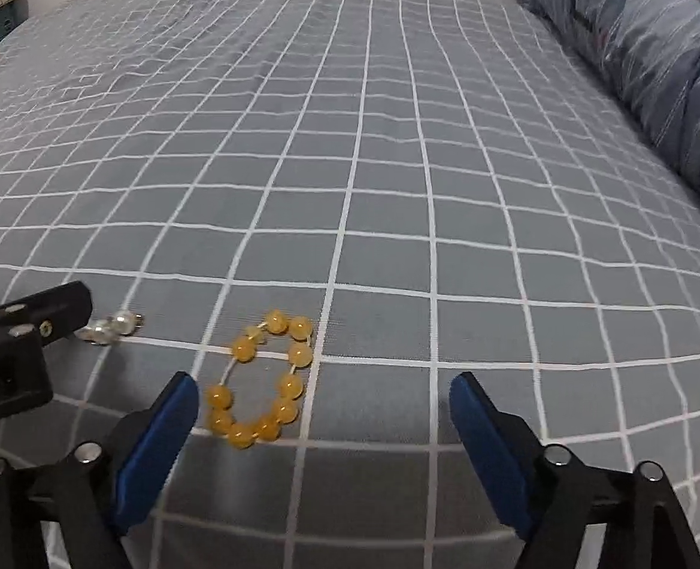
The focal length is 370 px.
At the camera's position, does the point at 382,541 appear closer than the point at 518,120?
Yes

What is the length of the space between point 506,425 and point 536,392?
0.075m

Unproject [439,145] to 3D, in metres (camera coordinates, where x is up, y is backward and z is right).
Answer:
(0.104, -0.260, 0.069)

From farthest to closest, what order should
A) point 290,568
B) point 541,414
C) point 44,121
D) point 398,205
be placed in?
point 44,121 → point 398,205 → point 541,414 → point 290,568

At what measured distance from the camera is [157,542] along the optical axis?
3.87 inches

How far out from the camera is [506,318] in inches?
6.62

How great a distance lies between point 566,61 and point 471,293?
566 mm

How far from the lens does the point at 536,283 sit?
183 millimetres

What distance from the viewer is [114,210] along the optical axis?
0.656 feet

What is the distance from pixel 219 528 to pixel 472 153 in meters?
0.278

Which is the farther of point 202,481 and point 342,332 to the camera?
point 342,332

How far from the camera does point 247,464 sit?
0.122m

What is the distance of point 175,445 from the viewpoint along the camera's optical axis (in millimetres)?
85

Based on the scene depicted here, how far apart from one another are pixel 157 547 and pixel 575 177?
0.353 metres

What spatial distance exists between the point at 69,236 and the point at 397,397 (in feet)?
0.705

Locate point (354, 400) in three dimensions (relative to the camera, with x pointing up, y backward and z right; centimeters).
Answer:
(-4.6, -14.1, 0.2)

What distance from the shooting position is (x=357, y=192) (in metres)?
0.219

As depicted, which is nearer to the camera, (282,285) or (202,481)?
(202,481)

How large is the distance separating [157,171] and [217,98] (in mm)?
119

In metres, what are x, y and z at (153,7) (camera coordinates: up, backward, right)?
(0.563, -0.508, -0.387)

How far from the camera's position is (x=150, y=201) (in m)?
0.206

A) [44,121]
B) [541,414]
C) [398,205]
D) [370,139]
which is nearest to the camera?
[541,414]

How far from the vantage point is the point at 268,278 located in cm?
17.6
